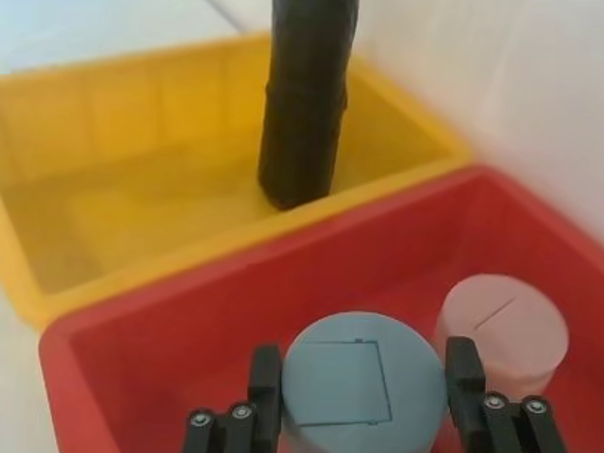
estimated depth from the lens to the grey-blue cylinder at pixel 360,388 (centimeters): 18
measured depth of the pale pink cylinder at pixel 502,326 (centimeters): 22
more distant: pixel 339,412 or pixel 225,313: pixel 225,313
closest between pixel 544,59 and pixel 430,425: pixel 430,425
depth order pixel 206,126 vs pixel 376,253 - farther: pixel 206,126
